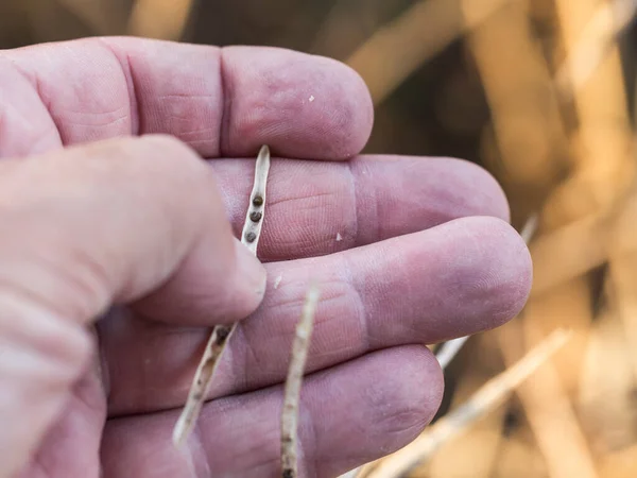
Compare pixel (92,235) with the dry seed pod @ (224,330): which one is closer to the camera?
Pixel (92,235) is in front.
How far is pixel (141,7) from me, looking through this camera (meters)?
It's roughly 0.250 m from the lens.
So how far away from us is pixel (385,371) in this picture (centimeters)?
Its depth is about 17.1 cm.
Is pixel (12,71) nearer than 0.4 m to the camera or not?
Yes
